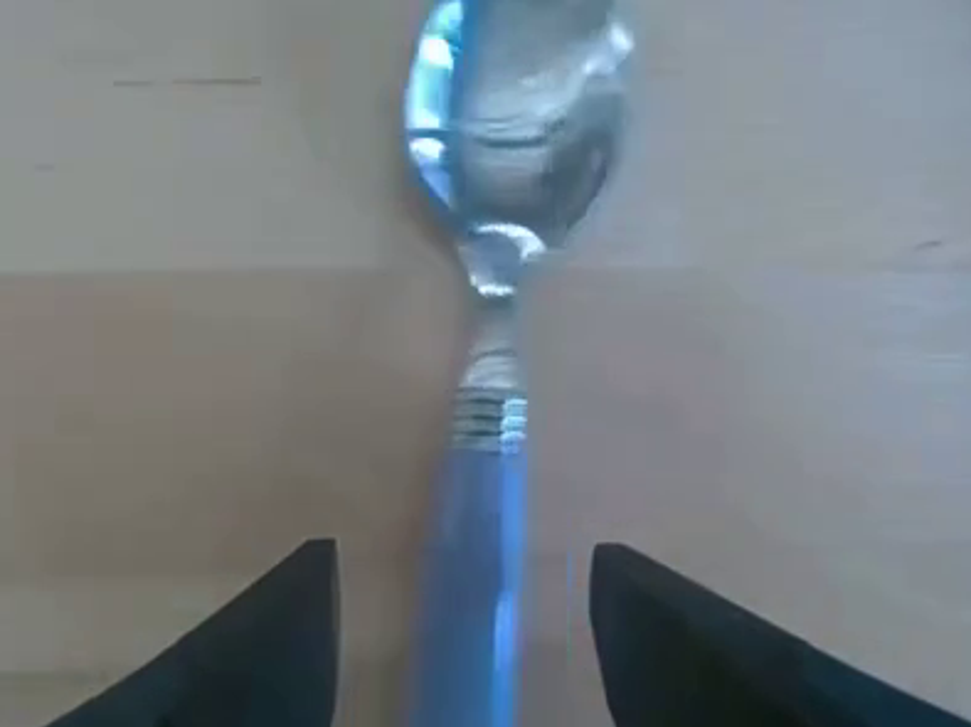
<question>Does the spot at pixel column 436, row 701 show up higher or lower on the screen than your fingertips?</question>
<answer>Lower</answer>
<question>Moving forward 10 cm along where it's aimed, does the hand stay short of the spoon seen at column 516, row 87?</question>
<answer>No</answer>
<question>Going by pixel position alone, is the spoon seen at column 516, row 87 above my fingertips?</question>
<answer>Yes</answer>
